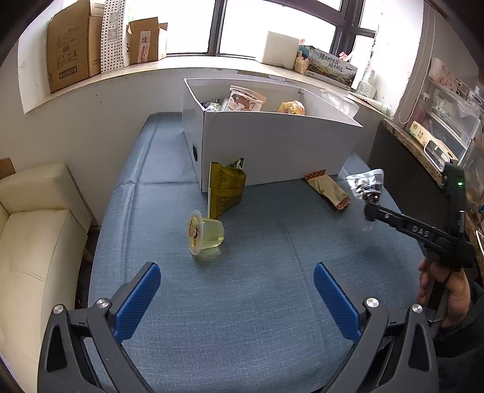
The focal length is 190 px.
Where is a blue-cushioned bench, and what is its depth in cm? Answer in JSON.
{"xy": [242, 287], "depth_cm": 18.3}
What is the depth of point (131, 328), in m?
0.06
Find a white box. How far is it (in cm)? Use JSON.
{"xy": [272, 145], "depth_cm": 23.2}
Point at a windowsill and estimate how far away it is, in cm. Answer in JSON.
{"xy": [188, 65], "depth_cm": 38.6}
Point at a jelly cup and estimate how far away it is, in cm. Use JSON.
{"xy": [206, 233], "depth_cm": 18.6}
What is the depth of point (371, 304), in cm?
6.1
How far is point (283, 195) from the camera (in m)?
0.28
